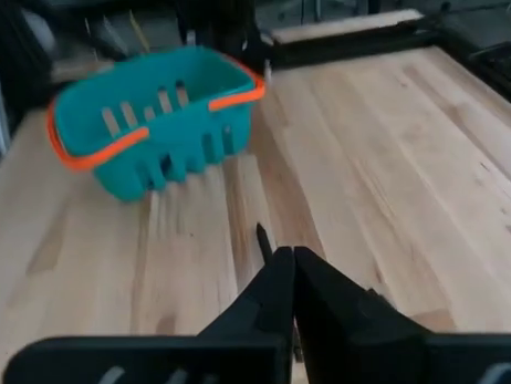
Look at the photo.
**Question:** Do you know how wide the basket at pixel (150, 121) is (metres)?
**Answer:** ~0.223 metres

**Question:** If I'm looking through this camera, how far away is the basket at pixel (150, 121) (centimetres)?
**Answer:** ~34.7 centimetres

